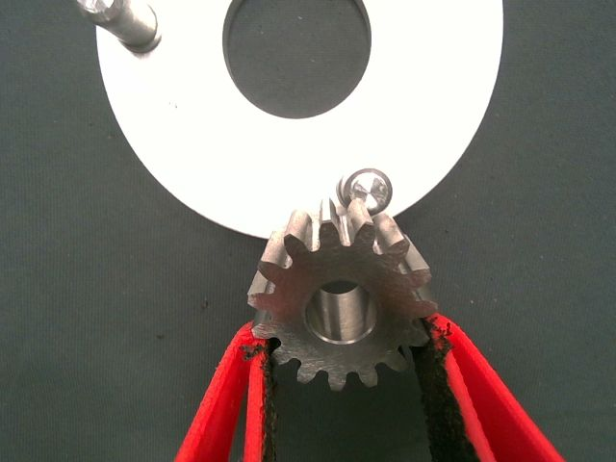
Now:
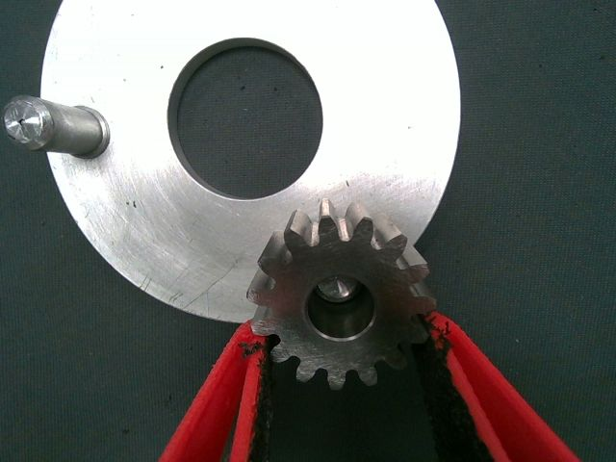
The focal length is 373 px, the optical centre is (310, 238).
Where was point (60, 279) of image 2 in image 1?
[103, 181]
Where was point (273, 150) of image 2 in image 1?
[324, 60]
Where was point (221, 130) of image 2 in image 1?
[275, 37]
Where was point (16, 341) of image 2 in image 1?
[56, 242]
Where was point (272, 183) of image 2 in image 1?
[321, 92]
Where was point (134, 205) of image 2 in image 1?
[186, 105]
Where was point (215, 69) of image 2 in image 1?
out of view
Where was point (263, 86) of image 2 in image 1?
out of view
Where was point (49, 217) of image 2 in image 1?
[97, 116]
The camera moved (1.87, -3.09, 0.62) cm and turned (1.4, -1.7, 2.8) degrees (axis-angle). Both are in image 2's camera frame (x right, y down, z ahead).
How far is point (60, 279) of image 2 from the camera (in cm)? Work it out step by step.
In image 1: (103, 181)
Lens distortion: small
With the camera's turn undone = (103, 181) rotated by (-1.4, 1.7, -2.8) degrees = (116, 201)
Shift in y = 201 - 279 = -78 px
Pixels from centre = 201 - 238 = -37 px
Depth = (focal length * move down - pixels from centre * move ahead) / shift = (373 * (-3.09) - (-37) * 0.62) / (-78) = (-1152.57 - (-22.94)) / (-78) = -1129.63 / (-78) = 14.5 cm
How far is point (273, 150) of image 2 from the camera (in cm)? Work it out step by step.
In image 1: (324, 60)
Lens distortion: small
With the camera's turn undone = (324, 60) rotated by (-1.4, 1.7, -2.8) degrees = (326, 70)
Shift in y = 70 - 150 = -80 px
Pixels from centre = 70 - 238 = -168 px
Depth = (focal length * move down - pixels from centre * move ahead) / shift = (373 * (-3.09) - (-168) * 0.62) / (-80) = (-1152.57 - (-104.16)) / (-80) = -1048.41 / (-80) = 13.1 cm
